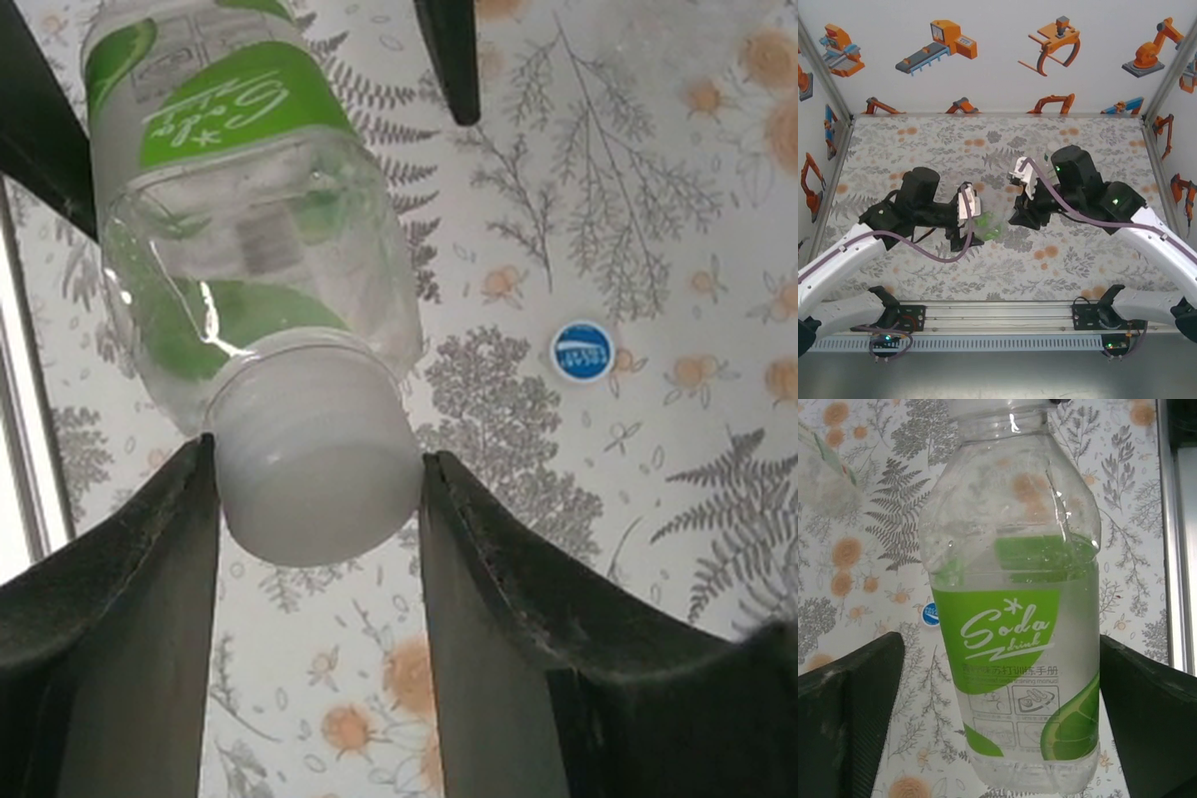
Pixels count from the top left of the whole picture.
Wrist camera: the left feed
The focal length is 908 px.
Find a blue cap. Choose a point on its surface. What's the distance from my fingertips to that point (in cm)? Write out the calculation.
Where the fingertips would meet: at (322, 467), depth: about 14.9 cm
Blue cap: at (582, 352), depth: about 39.9 cm
Ahead = object depth - fingertip depth = 39.9 - 14.9 = 25.0 cm
Right of the fingertips: about 11.2 cm
Down from the fingertips: about -1.8 cm
Straight-line distance = sqrt(ahead^2 + right^2 + down^2) = sqrt(25.0^2 + 11.2^2 + (-1.8)^2) = 27.5 cm
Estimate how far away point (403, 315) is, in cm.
16.6
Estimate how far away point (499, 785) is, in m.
0.079
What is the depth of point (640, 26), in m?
0.420
